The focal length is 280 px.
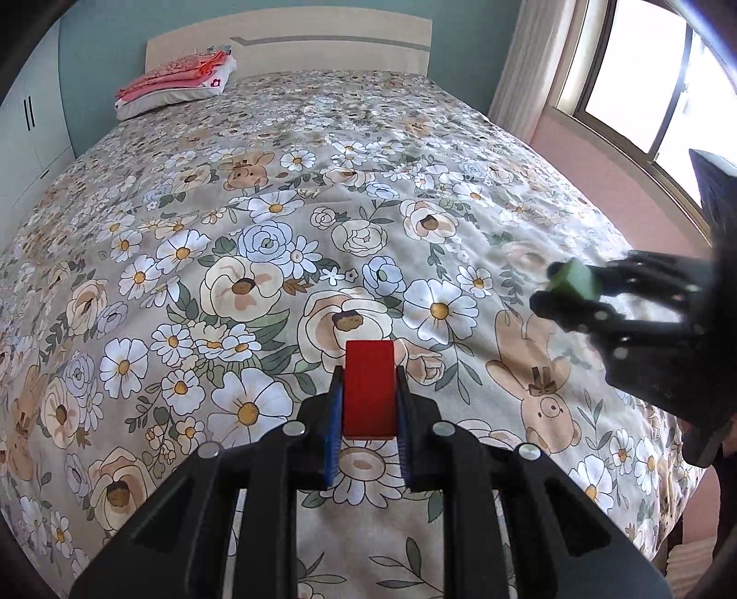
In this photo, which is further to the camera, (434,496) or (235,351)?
(235,351)

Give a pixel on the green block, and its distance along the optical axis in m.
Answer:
(574, 280), 0.134 m

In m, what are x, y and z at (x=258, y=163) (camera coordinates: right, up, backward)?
(-0.205, 0.257, -0.432)

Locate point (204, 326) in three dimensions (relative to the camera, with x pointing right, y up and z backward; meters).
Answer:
(-0.160, -0.019, -0.235)

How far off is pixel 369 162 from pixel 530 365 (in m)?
0.426

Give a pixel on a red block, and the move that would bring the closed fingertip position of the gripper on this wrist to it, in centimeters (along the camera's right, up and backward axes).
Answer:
(370, 387), offset (0.0, 0.3, 2.5)

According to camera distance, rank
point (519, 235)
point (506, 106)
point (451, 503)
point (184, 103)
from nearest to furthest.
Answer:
point (451, 503) → point (519, 235) → point (184, 103) → point (506, 106)

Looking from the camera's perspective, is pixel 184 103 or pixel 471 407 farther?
pixel 184 103

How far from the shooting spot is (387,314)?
0.281m

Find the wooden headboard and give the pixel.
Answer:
(295, 51)

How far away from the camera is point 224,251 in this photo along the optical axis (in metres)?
0.290

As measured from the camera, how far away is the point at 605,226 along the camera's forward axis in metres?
0.489

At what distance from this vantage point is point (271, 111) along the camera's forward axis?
0.683 m

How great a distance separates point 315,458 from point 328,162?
19.10 inches

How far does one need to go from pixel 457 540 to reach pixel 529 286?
0.343m

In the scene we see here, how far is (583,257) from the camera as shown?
383 mm

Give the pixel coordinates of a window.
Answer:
(654, 79)

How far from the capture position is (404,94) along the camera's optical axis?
99.3cm

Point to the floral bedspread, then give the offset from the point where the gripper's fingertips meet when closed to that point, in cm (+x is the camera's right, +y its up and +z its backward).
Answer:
(258, 240), offset (-13.6, 11.4, -18.3)

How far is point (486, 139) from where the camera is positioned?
68.3cm

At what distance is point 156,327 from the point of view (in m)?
0.219

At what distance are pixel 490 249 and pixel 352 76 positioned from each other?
1.437 meters
